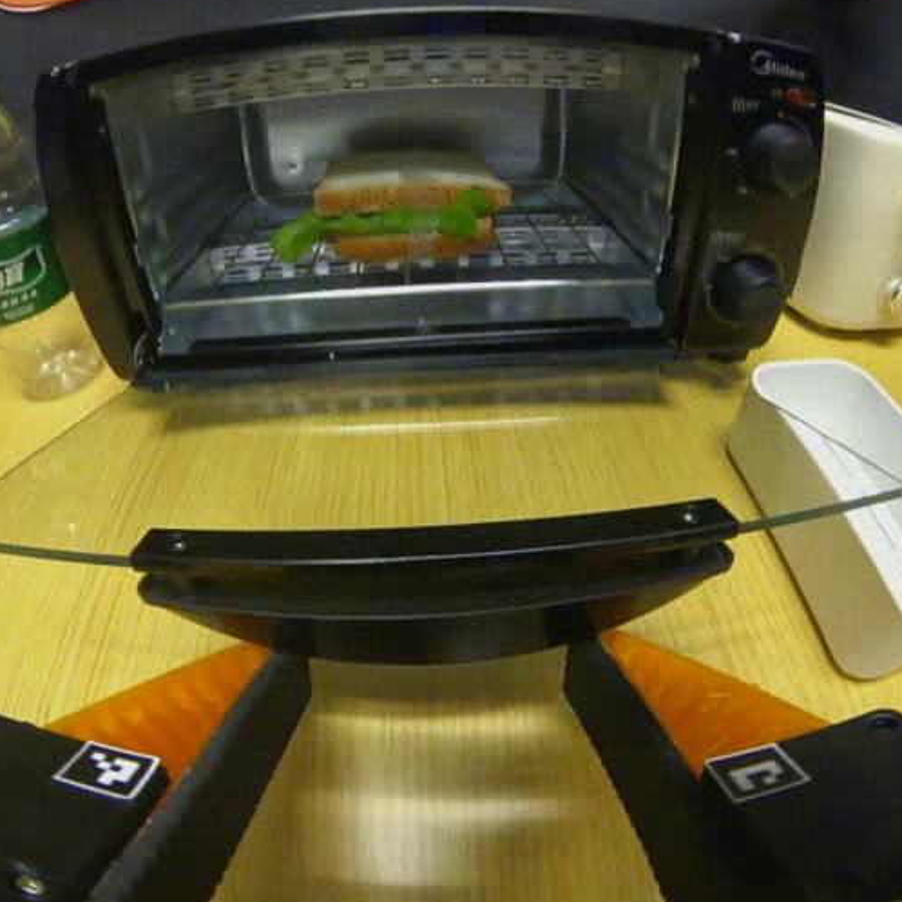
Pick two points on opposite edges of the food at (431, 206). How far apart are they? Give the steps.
True size ≈ 9.6 cm
Endpoints: (314, 206), (506, 206)
Size in the image = 506 - 314 = 192 px
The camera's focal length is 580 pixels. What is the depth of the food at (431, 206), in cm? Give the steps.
Distance = focal length × true size / size in the image = 580 × 9.6 / 192 = 29.0 cm
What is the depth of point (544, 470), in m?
0.24
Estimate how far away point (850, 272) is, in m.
0.28
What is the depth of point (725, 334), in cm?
25.7
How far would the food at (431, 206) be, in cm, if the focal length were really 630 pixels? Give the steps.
Distance = focal length × true size / size in the image = 630 × 9.6 / 192 = 31.5 cm
